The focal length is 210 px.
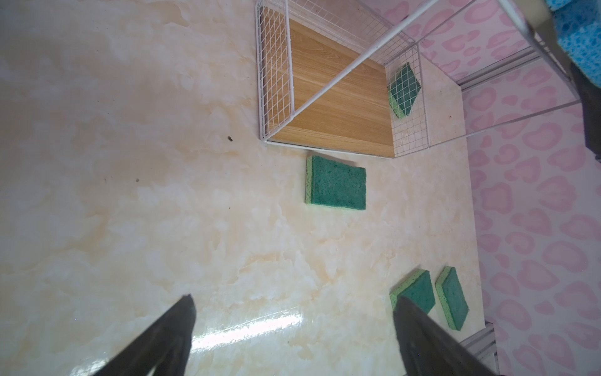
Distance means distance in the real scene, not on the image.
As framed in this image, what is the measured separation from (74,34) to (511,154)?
96.8 cm

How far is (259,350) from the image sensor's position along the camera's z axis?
25.9 centimetres

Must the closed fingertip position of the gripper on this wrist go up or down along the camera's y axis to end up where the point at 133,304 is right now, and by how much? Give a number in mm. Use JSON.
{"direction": "down", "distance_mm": 54}

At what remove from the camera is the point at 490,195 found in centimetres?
66.3

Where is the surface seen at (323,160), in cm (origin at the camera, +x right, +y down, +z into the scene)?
(4.5, -3.8, 32.3)

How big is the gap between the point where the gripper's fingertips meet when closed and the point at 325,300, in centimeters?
25.1

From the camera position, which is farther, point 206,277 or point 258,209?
point 258,209

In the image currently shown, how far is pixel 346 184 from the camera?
0.341m

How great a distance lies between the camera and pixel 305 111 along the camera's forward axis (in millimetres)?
324

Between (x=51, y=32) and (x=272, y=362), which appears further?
(x=272, y=362)

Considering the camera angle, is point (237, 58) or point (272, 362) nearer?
point (272, 362)

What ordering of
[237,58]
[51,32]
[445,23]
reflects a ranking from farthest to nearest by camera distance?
[445,23], [237,58], [51,32]

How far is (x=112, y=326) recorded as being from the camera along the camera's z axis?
7.52 inches

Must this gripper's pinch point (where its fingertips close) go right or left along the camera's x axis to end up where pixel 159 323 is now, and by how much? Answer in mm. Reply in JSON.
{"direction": "left", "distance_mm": 49}

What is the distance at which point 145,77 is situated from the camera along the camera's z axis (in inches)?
8.88

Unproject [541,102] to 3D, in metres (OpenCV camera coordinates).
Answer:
(0.692, -0.220, 0.587)

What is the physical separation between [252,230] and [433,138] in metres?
0.551

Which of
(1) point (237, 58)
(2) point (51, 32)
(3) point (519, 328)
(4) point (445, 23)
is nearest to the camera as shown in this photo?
(2) point (51, 32)

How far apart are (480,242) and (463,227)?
14.4cm

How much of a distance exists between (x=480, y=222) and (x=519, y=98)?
364 millimetres

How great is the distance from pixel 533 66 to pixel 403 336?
0.911 meters

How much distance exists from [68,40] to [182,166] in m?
0.144

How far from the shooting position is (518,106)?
62.3cm

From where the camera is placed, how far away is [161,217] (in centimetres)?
22.0

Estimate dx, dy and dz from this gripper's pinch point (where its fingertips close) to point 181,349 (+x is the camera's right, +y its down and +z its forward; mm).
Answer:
(-44, 9, -13)

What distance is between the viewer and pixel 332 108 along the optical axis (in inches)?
14.01

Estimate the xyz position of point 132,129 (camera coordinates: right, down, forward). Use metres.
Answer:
(-0.165, -0.055, 0.215)
